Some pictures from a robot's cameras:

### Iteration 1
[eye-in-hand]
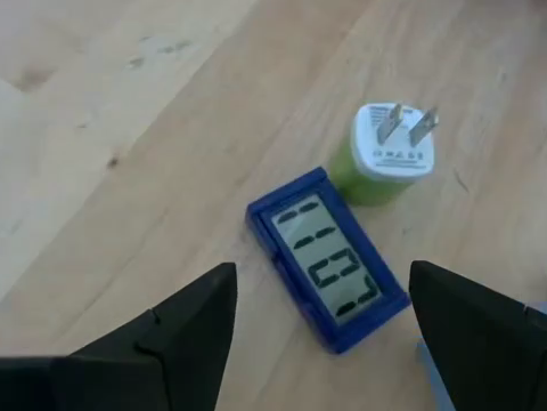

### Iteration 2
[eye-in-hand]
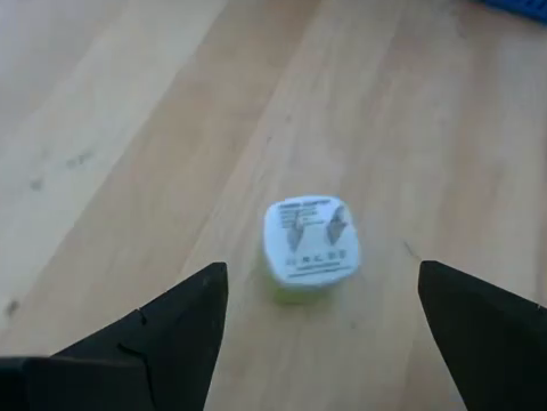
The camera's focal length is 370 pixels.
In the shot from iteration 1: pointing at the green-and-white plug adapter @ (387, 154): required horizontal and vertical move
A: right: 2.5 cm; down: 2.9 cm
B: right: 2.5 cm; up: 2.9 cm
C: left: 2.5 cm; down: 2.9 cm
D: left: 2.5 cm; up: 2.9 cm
B

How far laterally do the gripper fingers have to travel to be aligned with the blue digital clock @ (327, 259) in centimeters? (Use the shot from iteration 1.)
Right: 0.4 cm.

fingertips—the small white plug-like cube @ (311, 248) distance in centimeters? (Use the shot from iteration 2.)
1.4 cm.

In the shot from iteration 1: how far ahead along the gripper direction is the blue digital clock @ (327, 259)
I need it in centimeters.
2.5 cm.

